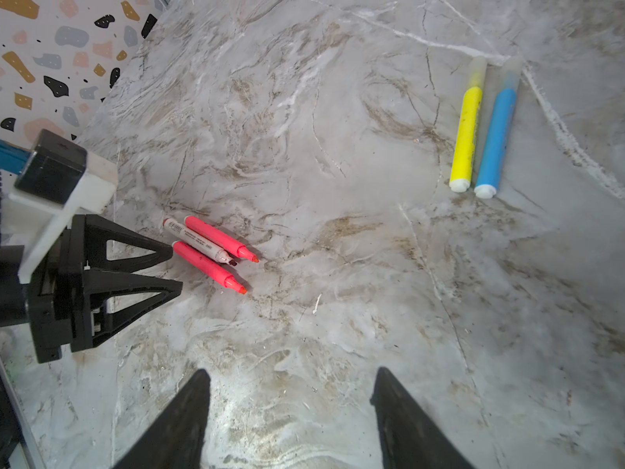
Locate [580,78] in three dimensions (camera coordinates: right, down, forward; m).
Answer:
(0.232, -0.127, 0.248)

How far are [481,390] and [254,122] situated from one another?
0.357 meters

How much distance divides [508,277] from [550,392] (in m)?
0.072

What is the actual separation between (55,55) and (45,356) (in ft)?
2.039

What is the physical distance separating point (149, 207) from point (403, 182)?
1.136 ft

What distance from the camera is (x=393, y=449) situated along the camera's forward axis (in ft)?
0.272

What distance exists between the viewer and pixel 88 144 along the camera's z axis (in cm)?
48.8

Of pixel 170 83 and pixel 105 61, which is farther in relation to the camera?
pixel 105 61

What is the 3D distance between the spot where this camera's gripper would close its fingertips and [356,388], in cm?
14.8

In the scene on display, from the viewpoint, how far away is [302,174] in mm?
304

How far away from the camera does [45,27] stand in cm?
46.8

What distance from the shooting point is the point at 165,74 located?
476 mm

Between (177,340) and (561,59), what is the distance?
1.508 feet

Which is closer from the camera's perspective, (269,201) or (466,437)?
(466,437)

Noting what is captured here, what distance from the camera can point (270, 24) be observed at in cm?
42.0

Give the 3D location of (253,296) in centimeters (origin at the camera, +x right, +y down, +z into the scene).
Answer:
(-6.3, 6.1, 27.3)

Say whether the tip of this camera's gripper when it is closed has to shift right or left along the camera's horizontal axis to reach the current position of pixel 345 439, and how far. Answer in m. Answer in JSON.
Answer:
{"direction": "right", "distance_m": 0.034}

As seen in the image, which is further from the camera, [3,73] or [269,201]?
[3,73]

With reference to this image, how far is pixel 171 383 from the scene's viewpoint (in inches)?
10.59

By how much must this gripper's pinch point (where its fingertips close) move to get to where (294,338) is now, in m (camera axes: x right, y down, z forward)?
(-0.009, 0.041, 0.152)

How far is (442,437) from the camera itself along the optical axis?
68 millimetres

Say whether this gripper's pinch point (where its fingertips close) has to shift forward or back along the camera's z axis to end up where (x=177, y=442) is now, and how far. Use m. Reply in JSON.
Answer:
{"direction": "back", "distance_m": 0.028}

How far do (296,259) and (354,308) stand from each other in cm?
7.4

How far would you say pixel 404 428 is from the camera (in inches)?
2.84

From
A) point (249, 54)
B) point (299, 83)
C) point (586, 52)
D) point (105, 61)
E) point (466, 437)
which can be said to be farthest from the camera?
point (105, 61)

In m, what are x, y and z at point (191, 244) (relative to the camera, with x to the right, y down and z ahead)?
(-0.146, 0.011, 0.305)

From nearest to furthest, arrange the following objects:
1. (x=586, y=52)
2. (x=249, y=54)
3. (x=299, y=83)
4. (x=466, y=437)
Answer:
(x=466, y=437), (x=586, y=52), (x=299, y=83), (x=249, y=54)
